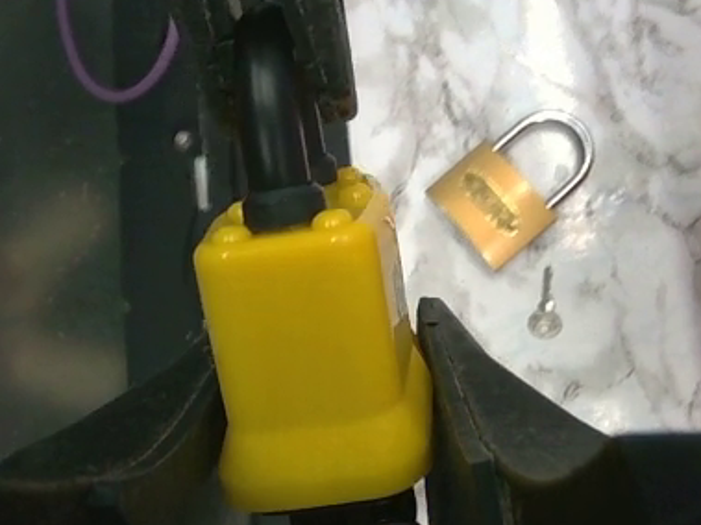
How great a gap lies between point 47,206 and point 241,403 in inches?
18.57

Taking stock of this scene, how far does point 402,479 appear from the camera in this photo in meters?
0.089

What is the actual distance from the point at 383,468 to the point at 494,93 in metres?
0.410

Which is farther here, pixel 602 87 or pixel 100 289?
pixel 100 289

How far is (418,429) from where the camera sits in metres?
0.091

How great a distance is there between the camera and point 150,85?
1.654 ft

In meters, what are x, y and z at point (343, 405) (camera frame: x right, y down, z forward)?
(-0.001, 0.017, 0.087)

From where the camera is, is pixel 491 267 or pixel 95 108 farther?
pixel 95 108

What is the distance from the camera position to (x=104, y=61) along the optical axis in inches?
20.22

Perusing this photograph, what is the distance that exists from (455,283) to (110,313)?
0.233m

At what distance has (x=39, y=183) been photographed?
515 mm

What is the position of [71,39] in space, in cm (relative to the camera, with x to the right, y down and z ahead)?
(-20.1, -16.0, 51.6)

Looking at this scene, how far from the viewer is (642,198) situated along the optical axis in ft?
1.450

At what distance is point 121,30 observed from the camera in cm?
51.3

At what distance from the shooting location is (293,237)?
85mm

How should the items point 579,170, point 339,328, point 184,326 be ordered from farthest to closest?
point 184,326
point 579,170
point 339,328

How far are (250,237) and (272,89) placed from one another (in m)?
0.019

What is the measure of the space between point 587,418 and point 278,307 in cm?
39.4

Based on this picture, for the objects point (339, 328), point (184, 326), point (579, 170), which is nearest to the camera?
point (339, 328)

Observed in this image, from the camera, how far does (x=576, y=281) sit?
446 millimetres

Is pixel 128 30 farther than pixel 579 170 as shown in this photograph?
Yes

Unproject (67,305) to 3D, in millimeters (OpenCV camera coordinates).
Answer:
(-193, 29, 504)

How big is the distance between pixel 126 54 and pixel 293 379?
1.568ft
